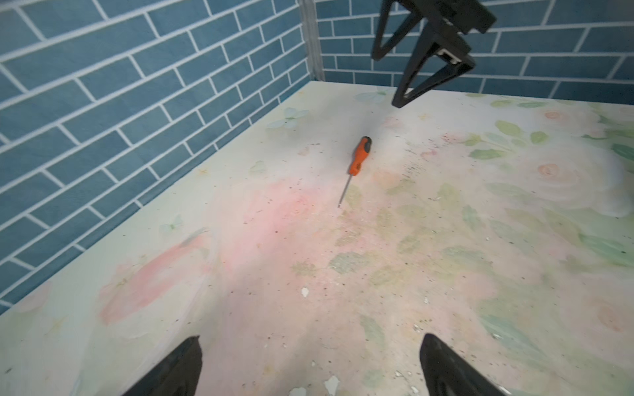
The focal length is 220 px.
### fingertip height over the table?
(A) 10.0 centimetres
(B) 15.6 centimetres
B

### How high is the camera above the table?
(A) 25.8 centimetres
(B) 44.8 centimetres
A

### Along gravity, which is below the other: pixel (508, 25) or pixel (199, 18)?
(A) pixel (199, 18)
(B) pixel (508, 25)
B

